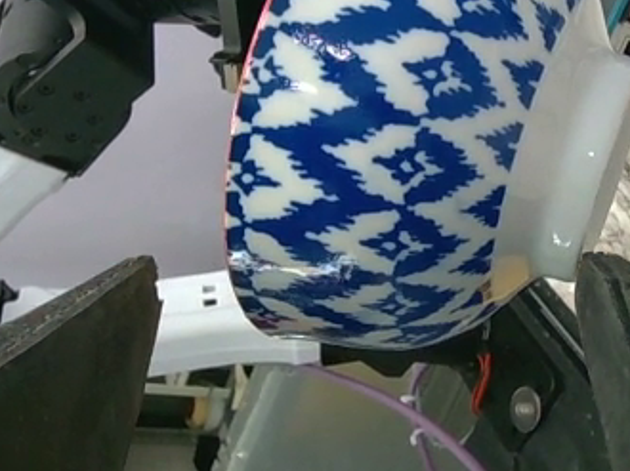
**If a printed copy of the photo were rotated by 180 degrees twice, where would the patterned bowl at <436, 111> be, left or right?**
right

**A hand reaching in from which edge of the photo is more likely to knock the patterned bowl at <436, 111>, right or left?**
right

